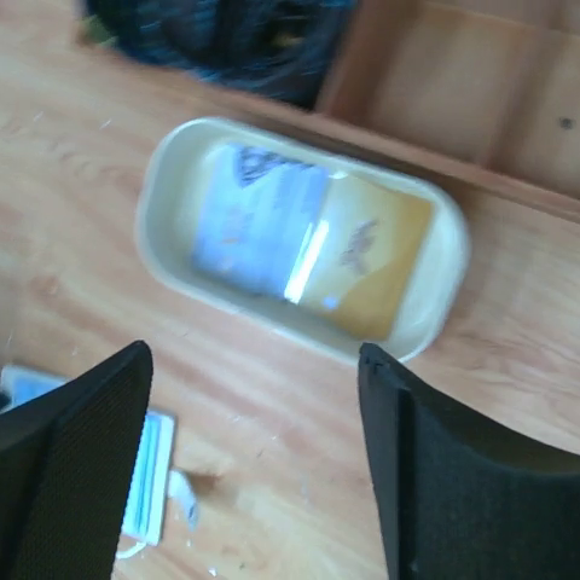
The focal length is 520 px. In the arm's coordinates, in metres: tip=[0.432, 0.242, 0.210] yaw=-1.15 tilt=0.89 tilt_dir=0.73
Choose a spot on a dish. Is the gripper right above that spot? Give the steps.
Dish: at (155, 206)
Spot straight below the gripper: (367, 311)
Error right in the picture ~ -0.131 m
Error up in the picture ~ 0.065 m
Picture right, in the arm's axes = (cos(yaw), sin(yaw)) = (cos(-1.15), sin(-1.15)) = (0.408, -0.913)
Picture up, in the arm's axes = (-sin(yaw), cos(yaw)) = (0.913, 0.408)
Move = error right * picture right + error up * picture up = -0.131 * (0.408, -0.913) + 0.065 * (0.913, 0.408) = (0.006, 0.146) m
Target = tip + move = (0.432, 0.242) + (0.006, 0.146) = (0.438, 0.388) m
Distance to move = sqrt(0.006**2 + 0.146**2) = 0.146 m
Lined up (within 0.02 m)? 0.146 >= 0.02, so no
